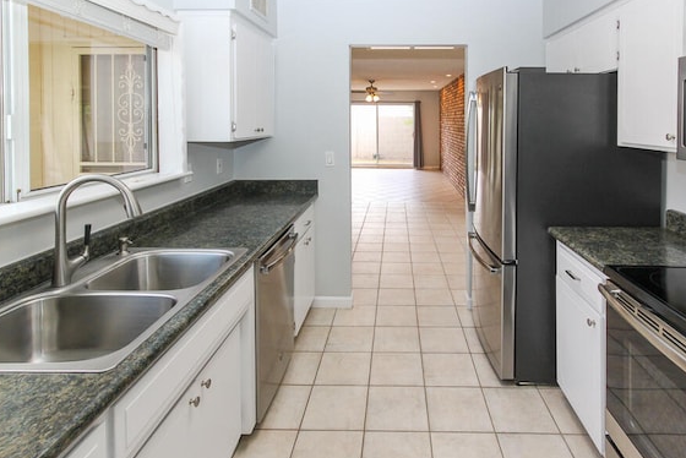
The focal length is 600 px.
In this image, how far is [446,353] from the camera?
3781 mm

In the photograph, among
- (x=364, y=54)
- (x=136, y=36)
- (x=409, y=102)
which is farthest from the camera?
(x=409, y=102)

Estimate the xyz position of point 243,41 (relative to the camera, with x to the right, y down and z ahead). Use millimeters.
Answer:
(-599, -1129, 3623)

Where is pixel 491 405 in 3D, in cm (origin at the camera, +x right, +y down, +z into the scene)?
(76, 90, 302)

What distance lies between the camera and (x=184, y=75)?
3.33 metres

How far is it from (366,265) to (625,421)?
14.5 feet

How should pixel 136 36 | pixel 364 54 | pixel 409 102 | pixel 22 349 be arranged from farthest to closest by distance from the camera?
pixel 409 102
pixel 364 54
pixel 136 36
pixel 22 349

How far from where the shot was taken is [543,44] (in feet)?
14.3

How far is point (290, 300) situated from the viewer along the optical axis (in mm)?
3487

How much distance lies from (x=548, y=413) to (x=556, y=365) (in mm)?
329

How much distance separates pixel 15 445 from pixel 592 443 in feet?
7.81

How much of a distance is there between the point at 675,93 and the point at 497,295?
1.43m

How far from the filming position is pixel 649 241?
105 inches

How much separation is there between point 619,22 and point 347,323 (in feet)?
8.59

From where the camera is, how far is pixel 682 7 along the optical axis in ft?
7.38

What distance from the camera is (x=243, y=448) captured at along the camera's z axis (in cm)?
262

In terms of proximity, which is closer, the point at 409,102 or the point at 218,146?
the point at 218,146

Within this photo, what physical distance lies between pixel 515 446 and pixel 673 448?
1.09 meters

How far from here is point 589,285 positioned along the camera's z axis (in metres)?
2.49

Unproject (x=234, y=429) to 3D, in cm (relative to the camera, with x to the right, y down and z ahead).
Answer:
(-43, 80, 239)

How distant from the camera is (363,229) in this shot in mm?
8505

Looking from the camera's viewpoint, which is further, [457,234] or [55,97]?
[457,234]

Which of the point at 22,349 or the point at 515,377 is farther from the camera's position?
the point at 515,377
